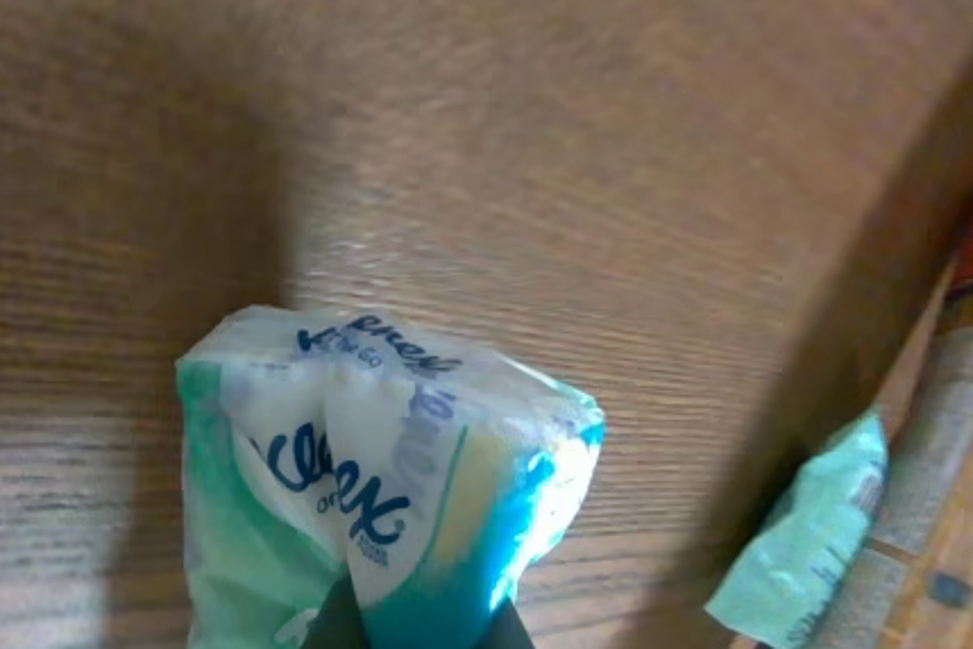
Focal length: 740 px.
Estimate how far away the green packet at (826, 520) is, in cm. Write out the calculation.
Physical size ≈ 8.0 cm
Edge pixels: (749, 636), (884, 434)
Apparent size = √((884 − 749)² + (636 − 434)²) = 243 px
Depth = focal length × physical size ÷ apparent size = 740 × 8.0 ÷ 243 = 24.4 cm
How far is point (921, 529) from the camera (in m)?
0.231
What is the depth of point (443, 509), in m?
0.071
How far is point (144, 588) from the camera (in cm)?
11.2
